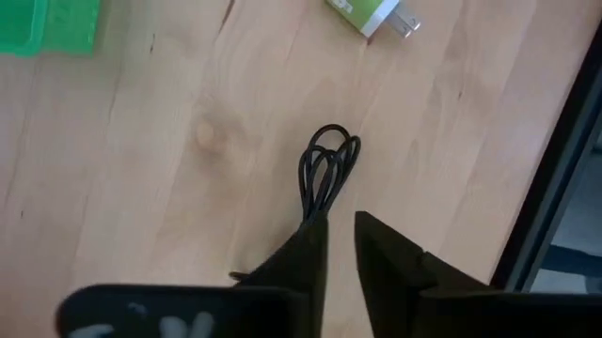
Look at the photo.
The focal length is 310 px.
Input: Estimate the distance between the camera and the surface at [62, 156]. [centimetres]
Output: Looks like 18.4 centimeters.
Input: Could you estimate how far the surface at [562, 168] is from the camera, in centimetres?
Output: Roughly 21.7 centimeters.
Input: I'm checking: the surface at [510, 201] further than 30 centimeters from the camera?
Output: no
